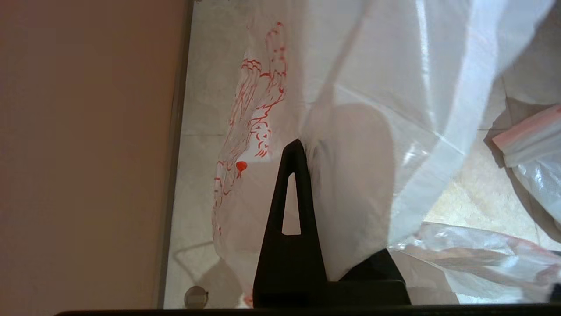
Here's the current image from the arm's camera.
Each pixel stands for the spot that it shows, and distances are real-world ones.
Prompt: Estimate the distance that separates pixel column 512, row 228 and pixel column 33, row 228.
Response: Looks like 93.0 centimetres.

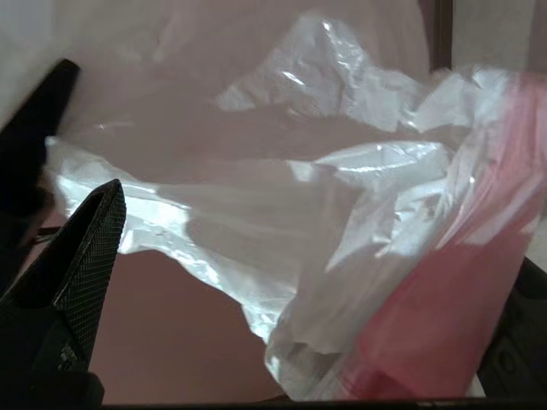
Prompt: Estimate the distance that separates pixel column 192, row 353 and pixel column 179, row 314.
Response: Looks like 8.0 centimetres.

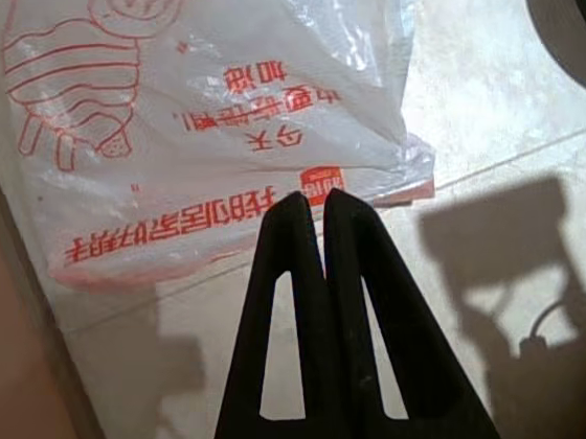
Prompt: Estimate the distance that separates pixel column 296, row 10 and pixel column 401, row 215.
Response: Looks like 26.0 centimetres.

